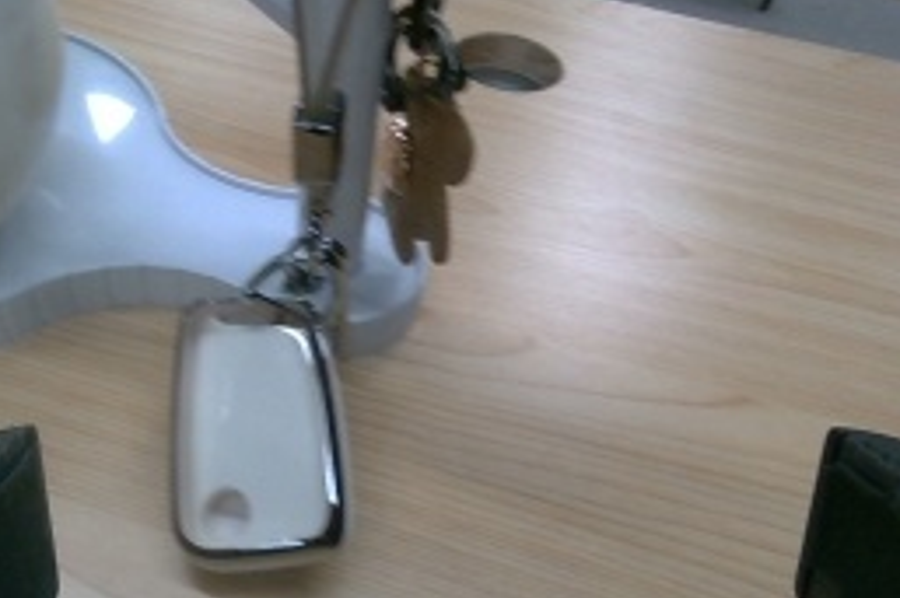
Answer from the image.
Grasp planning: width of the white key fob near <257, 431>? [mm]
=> A gripper closing on the white key fob near <257, 431> needs an opening of about 39 mm.
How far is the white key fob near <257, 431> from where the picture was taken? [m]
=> Relative to the camera, the white key fob near <257, 431> sits at a depth of 0.17 m.
